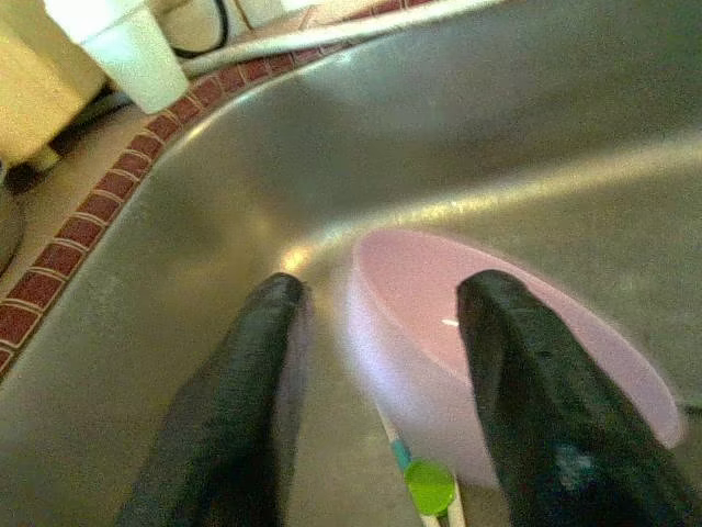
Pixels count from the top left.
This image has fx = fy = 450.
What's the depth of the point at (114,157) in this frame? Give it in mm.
265 mm
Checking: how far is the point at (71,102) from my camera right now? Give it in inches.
11.8 in
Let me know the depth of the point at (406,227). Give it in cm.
33.7 cm
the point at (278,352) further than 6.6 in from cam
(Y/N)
N
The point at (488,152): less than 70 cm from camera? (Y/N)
Y
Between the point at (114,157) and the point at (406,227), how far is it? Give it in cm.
20.2 cm
